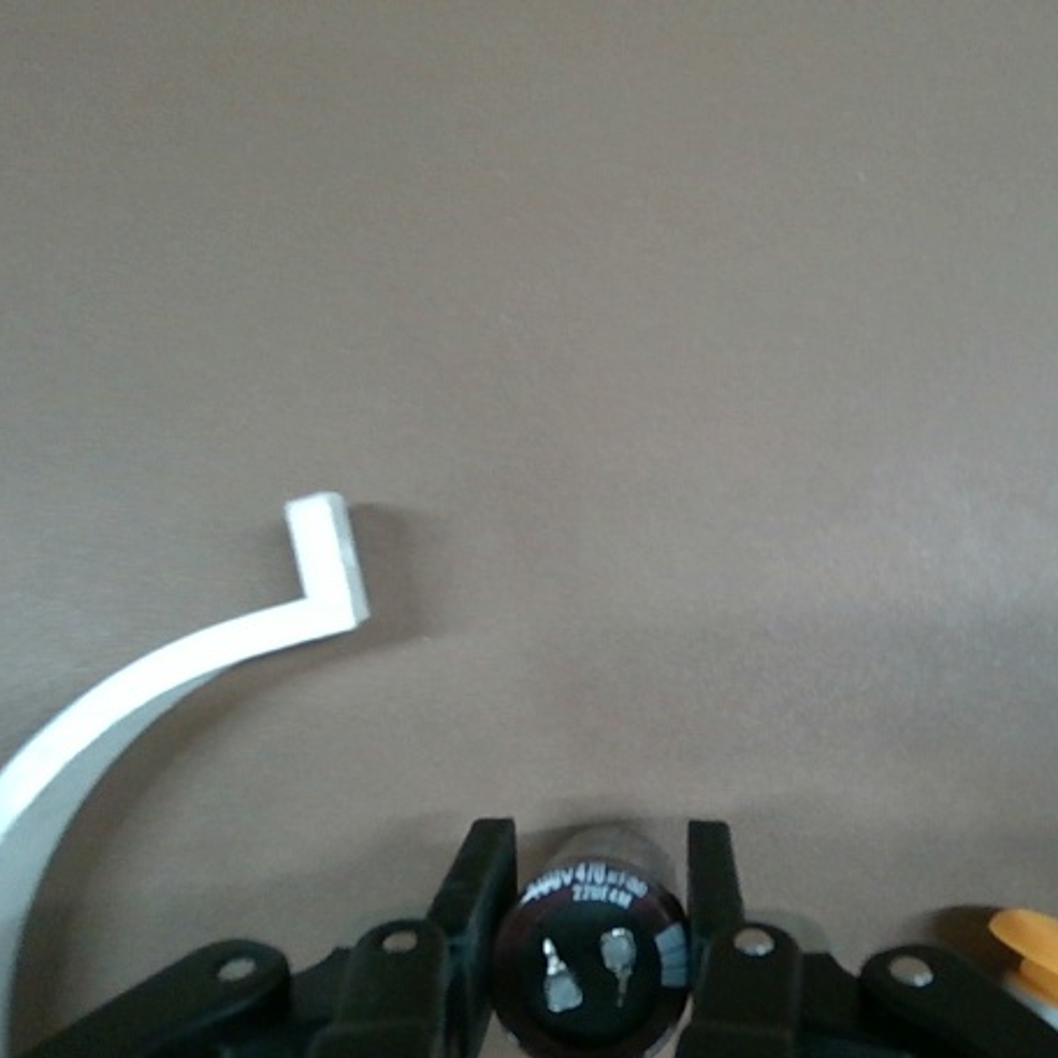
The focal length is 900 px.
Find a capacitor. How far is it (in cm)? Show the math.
Pixel: (592, 938)
Edges: (495, 951), (687, 951)
Size in the image = 687 - 495 = 192 px
Actual size ≈ 2.7 cm
Distance = focal length × actual size / size in the image = 900 × 2.7 / 192 = 12.7 cm
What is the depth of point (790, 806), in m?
0.182
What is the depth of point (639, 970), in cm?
12.4
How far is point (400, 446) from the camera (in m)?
0.183
